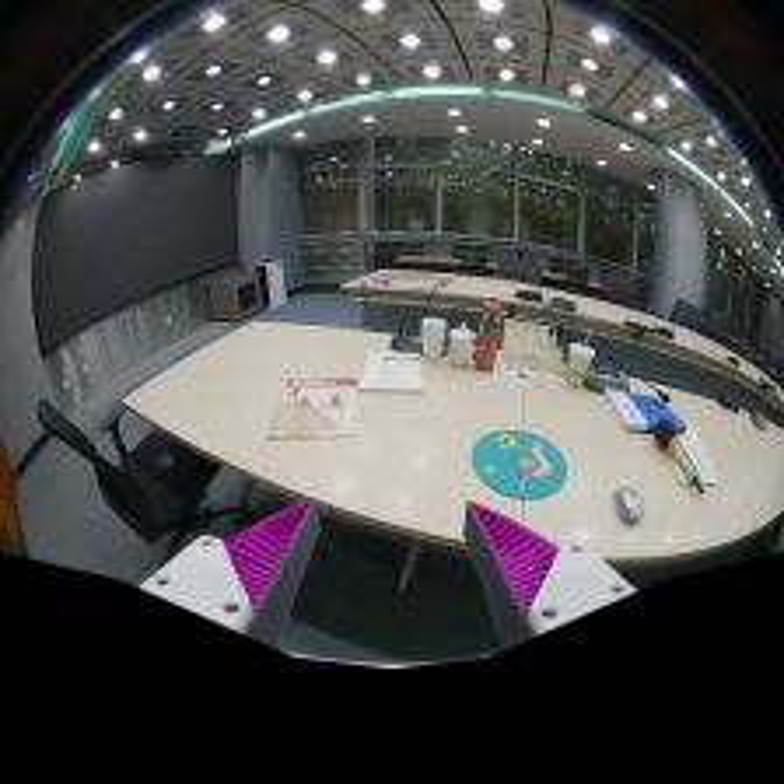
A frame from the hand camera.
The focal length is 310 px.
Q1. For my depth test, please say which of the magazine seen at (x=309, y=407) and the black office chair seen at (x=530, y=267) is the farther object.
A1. That would be the black office chair.

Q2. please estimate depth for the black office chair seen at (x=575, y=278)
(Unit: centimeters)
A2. Roughly 269.7 centimetres from the viewpoint.

